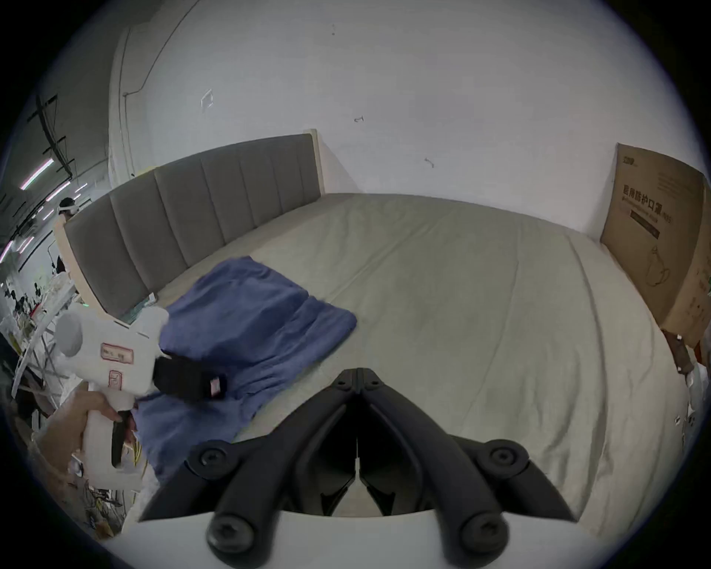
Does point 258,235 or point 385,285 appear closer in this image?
point 385,285

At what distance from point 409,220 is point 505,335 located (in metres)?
0.484

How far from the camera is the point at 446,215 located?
0.673 meters

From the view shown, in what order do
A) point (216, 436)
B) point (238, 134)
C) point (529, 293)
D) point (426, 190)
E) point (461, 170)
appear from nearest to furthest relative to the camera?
point (216, 436) → point (529, 293) → point (461, 170) → point (426, 190) → point (238, 134)

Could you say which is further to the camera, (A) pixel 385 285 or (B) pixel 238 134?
(B) pixel 238 134

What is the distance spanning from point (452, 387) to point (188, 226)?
790 millimetres

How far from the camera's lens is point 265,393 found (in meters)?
0.224

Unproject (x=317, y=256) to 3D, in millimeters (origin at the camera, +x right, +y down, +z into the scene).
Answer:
(-90, -68, 496)

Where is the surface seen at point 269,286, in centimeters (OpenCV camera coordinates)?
(-16.8, 0.2, 38.7)

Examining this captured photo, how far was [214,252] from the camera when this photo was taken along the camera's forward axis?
62.8cm

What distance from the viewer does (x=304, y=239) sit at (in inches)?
23.28

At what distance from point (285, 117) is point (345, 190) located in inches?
24.23

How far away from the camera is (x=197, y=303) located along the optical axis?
0.368m

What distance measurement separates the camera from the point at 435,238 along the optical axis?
524 mm

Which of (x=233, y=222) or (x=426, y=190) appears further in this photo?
(x=426, y=190)

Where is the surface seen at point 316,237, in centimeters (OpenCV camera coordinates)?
(-11.4, -13.7, 59.3)

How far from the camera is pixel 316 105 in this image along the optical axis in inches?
33.16

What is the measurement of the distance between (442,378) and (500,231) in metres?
0.547

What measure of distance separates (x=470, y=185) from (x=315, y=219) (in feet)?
2.264

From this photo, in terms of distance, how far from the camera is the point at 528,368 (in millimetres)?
206

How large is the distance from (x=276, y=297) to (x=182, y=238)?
0.503m

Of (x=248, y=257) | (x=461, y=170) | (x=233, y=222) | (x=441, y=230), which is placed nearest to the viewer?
(x=248, y=257)

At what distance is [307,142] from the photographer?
0.900m
